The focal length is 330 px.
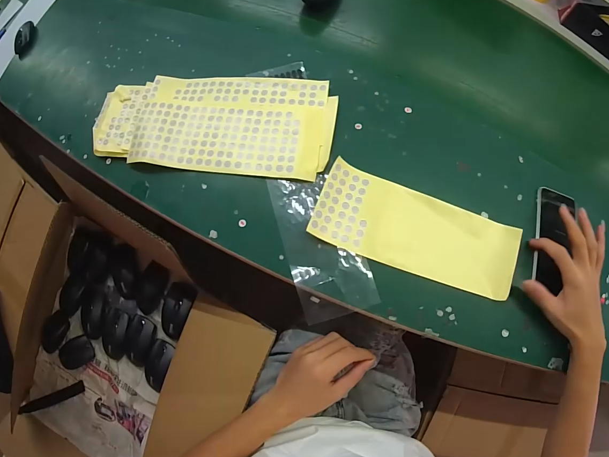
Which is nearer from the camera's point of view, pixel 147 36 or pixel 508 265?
pixel 508 265

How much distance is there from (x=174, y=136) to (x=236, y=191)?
0.12 m

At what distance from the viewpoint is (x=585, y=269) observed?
11.62 inches

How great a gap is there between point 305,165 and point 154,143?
196 millimetres

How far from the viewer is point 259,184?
14.86 inches

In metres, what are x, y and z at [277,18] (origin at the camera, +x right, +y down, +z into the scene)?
(-0.061, -0.337, 0.458)

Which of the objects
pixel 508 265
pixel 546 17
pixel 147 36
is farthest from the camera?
pixel 546 17

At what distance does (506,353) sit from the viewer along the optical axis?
1.061ft

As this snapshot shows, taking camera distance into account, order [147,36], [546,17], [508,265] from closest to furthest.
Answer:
[508,265] < [147,36] < [546,17]

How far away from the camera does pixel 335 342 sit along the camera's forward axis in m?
0.39

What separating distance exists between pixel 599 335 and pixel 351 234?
0.35m

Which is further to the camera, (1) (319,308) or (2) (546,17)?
(2) (546,17)

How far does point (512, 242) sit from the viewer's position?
13.45 inches

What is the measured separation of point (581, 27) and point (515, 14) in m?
0.18

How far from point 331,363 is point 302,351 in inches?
1.71

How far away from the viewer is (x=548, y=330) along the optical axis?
328 millimetres

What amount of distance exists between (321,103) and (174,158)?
198 millimetres

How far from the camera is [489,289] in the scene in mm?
333

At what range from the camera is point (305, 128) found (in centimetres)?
38.6

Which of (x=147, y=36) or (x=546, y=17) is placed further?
(x=546, y=17)

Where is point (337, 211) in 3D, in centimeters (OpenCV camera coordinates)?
(3.7, -1.9, 36.4)

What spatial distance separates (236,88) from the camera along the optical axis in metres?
0.40

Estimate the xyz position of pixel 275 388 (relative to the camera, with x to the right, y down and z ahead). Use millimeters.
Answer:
(-46, 203, 387)
